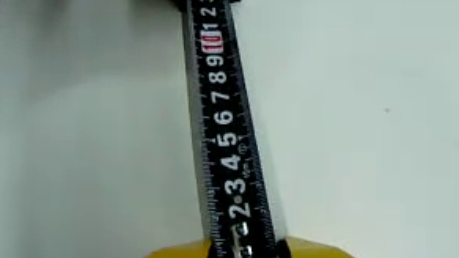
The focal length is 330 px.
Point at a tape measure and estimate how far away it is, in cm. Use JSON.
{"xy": [231, 178], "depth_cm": 12.0}
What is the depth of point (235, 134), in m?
0.129
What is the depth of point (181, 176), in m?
0.139
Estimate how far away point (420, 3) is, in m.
0.179
